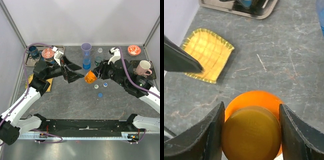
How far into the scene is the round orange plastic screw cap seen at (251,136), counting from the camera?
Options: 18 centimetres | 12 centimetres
12 centimetres
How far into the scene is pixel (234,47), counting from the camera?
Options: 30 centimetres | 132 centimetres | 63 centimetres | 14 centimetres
63 centimetres
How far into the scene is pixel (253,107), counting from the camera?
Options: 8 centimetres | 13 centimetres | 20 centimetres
13 centimetres
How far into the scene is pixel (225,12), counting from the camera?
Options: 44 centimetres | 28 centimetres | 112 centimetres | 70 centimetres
70 centimetres
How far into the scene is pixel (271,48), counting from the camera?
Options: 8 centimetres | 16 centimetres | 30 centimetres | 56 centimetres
56 centimetres
